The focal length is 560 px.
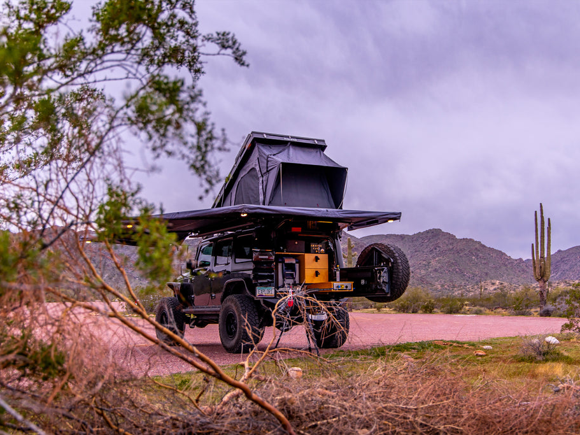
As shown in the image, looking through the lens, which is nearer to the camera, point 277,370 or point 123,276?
point 123,276

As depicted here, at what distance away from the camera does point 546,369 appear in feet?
23.6

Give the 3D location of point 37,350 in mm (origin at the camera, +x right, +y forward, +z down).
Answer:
(-1397, 3065, 738)

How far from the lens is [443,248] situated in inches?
2227

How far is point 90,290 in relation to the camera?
10.1 feet

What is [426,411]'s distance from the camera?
13.0 ft

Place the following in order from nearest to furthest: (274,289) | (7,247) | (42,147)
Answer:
(7,247) → (42,147) → (274,289)

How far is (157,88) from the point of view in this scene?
332 centimetres

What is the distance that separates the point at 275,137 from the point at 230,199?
1.92 m

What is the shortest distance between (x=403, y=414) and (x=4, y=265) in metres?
2.66

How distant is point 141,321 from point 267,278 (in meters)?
6.23

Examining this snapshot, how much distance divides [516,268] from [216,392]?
55814 millimetres

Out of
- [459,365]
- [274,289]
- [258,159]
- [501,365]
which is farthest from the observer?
[258,159]

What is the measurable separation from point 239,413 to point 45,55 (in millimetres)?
2671

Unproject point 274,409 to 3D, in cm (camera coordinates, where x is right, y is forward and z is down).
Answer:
(-10, 352, 121)

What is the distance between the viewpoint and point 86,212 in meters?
3.19

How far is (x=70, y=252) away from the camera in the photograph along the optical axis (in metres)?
3.11

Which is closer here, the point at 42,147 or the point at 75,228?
the point at 75,228

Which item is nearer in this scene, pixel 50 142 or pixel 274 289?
pixel 50 142

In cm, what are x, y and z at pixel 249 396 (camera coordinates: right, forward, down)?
(-25, 345, 111)

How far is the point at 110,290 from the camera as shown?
10.2ft

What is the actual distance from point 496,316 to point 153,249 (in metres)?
22.9

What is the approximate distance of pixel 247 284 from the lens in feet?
31.8
